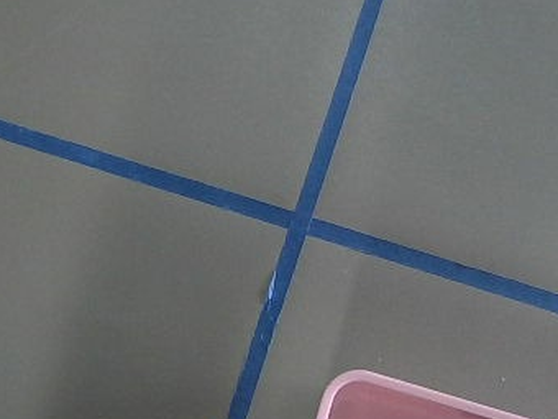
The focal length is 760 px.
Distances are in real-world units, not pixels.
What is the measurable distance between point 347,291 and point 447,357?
0.063 m

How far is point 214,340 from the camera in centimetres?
39.9

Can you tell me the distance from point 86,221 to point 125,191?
0.026 metres

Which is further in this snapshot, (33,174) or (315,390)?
(33,174)

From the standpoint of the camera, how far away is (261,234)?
1.347ft

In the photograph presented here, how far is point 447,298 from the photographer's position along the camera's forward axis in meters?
0.400

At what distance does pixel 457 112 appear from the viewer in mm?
422

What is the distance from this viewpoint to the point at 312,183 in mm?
416

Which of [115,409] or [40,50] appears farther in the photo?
[40,50]

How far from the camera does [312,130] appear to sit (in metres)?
0.422

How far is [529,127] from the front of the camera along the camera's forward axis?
16.48 inches

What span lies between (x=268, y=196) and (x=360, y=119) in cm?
6.7

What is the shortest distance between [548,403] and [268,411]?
0.484ft

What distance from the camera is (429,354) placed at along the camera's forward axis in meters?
0.395

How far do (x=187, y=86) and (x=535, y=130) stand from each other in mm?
194

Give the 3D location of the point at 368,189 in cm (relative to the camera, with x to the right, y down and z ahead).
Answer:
(4.9, -1.1, 41.4)

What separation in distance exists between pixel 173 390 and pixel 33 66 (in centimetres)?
19.5

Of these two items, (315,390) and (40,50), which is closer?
(315,390)

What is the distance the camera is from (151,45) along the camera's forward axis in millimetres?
435

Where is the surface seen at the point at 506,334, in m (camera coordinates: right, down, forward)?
(0.121, 0.066, 0.396)

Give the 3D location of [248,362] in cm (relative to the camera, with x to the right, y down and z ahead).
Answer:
(-1.6, 8.1, 39.7)
